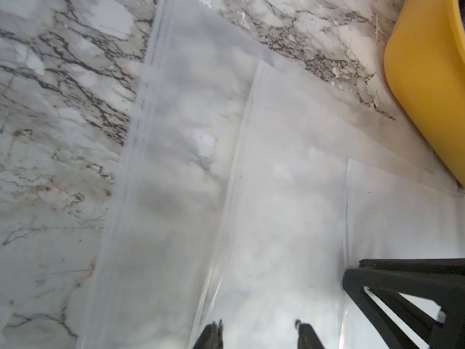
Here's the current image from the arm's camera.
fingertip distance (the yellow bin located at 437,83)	0.238 m
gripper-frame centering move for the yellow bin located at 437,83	right 0.157 m and up 0.078 m
